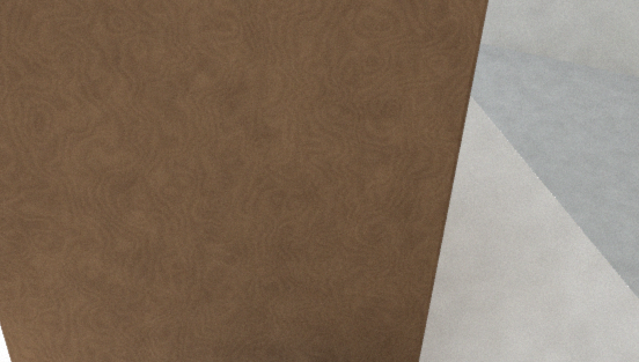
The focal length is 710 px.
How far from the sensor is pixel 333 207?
1.501 ft

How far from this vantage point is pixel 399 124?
0.426 meters

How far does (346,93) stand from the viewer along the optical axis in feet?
1.341

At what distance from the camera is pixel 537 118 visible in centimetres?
249.4

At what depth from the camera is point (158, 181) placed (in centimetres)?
43.0

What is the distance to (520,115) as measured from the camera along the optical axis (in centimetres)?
250.8

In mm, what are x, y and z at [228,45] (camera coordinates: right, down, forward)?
(-49, -73, 382)

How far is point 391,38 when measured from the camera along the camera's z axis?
1.286 ft

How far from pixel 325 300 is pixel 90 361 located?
180mm

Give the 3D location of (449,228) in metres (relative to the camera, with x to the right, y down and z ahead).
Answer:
(0.138, 0.050, 0.778)

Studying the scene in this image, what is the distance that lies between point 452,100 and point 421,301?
0.538 ft

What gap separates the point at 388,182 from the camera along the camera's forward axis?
17.73 inches

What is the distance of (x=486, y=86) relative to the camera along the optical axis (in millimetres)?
2668

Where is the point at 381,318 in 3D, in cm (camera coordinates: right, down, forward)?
(4.4, 9.9, 52.3)
